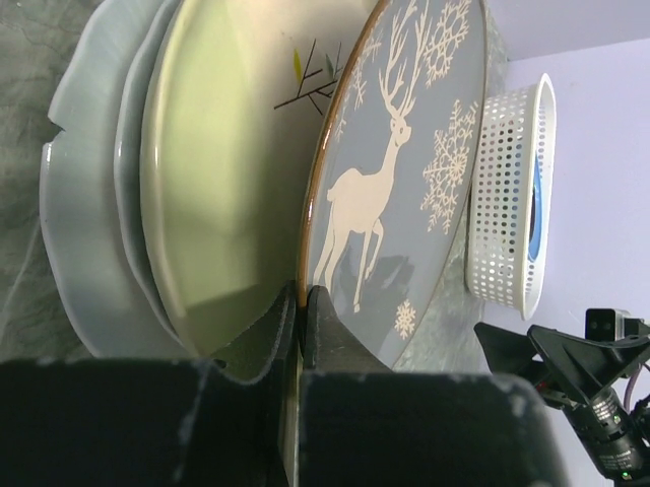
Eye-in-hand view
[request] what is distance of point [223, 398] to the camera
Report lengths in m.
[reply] 0.044 m, roughly.
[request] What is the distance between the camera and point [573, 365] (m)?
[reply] 0.378 m.
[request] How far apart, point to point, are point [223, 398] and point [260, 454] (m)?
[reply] I'd say 0.026 m.
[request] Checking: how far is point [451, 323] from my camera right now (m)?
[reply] Roughly 0.564 m.
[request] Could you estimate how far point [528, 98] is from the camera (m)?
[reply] Roughly 0.519 m from the viewpoint.
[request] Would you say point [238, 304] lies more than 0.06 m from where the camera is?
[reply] Yes.
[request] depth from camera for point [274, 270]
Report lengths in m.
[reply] 0.162 m from the camera.
